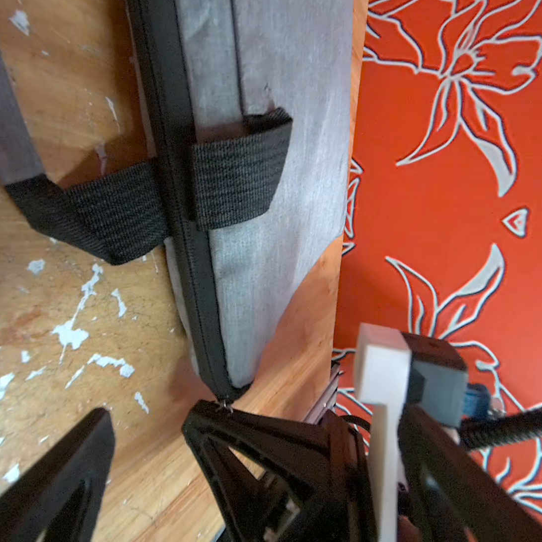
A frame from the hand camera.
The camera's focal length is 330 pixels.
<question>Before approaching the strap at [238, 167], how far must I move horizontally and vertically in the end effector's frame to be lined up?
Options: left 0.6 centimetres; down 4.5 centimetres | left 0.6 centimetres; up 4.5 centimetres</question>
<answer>left 0.6 centimetres; up 4.5 centimetres</answer>
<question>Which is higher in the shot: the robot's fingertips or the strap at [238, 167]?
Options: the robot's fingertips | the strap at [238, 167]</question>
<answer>the strap at [238, 167]</answer>
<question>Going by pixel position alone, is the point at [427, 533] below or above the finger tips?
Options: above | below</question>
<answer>below</answer>
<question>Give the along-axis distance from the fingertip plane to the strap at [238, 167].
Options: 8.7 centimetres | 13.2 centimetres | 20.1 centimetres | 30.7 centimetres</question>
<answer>8.7 centimetres</answer>
